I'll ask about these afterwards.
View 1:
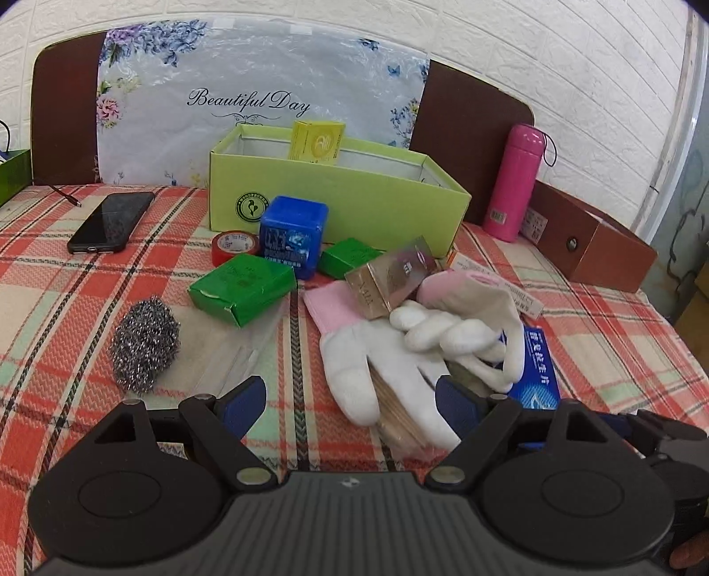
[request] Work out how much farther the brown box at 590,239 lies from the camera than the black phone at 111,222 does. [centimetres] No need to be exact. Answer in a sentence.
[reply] Behind the black phone at 111,222, at a greater camera distance, sits the brown box at 590,239, by 11 centimetres.
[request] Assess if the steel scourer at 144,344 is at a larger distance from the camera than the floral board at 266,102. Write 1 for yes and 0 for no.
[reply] 0
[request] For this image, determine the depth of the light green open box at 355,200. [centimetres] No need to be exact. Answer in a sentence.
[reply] The estimated depth of the light green open box at 355,200 from the camera is 33 centimetres.
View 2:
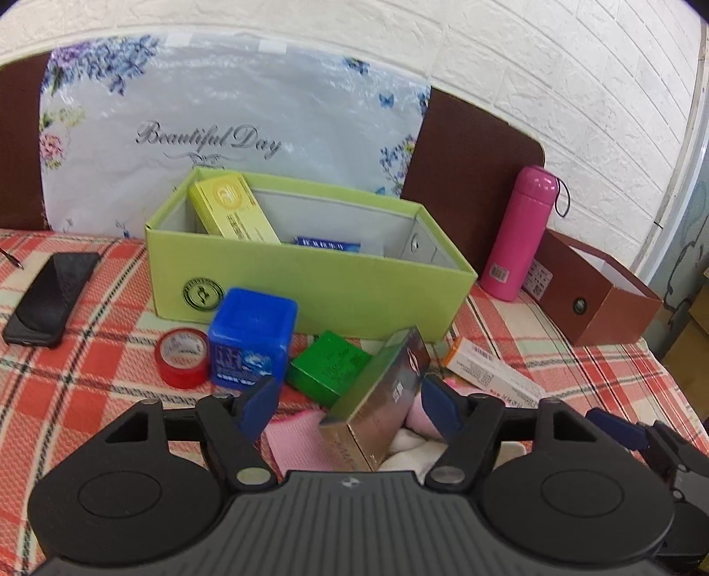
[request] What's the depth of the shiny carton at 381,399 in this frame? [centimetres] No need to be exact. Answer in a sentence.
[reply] The z-distance from the camera to the shiny carton at 381,399 is 20 centimetres.
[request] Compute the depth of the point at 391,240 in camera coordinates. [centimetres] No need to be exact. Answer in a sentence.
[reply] From the lens, the point at 391,240 is about 42 centimetres away.
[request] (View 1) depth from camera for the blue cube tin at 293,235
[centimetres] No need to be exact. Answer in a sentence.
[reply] From the lens, the blue cube tin at 293,235 is about 27 centimetres away.
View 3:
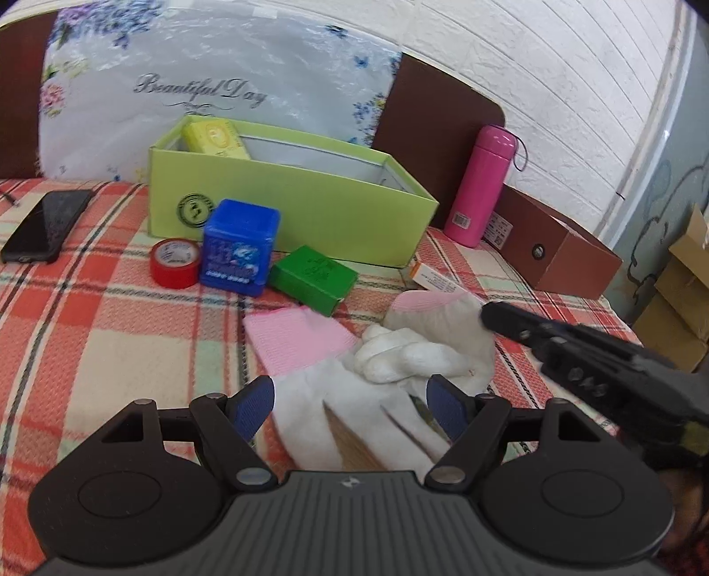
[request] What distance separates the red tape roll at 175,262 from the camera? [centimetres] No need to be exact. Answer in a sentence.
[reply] Along the camera's viewing axis, the red tape roll at 175,262 is 23 centimetres out.
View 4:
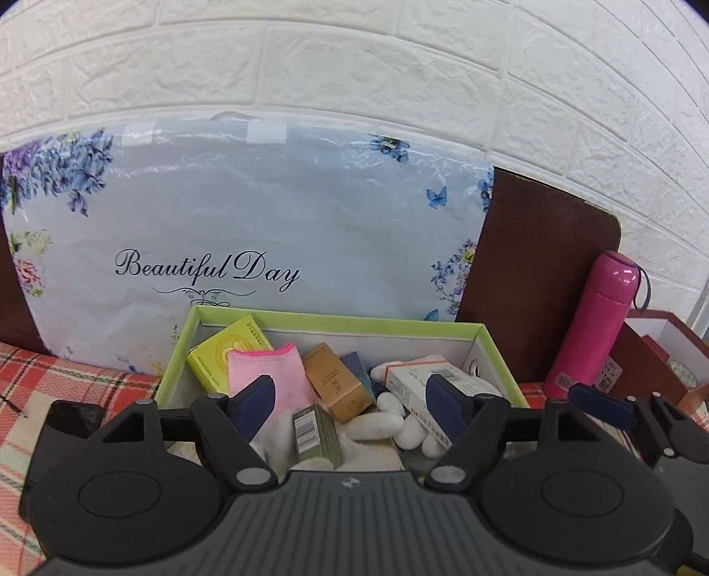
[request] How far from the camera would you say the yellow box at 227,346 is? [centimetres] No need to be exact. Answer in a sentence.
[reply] The camera sees the yellow box at 227,346 at a depth of 25 centimetres.
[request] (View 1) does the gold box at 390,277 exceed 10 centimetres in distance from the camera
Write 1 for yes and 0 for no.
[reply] 1
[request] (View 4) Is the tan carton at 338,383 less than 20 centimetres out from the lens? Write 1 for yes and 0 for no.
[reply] 0
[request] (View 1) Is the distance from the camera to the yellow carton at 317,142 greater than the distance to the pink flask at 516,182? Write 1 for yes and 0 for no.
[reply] 0
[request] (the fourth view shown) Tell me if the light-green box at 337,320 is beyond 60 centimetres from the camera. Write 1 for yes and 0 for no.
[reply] 0
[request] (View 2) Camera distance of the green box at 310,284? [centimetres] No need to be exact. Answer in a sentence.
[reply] The distance between the lens and the green box at 310,284 is 26 centimetres.
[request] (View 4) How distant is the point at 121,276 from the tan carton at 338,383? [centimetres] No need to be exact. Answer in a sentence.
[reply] The estimated distance from the point at 121,276 to the tan carton at 338,383 is 22 centimetres.
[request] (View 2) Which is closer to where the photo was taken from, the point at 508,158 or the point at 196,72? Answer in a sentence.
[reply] Looking at the point at 508,158 and the point at 196,72, what sits nearer the lens is the point at 196,72.
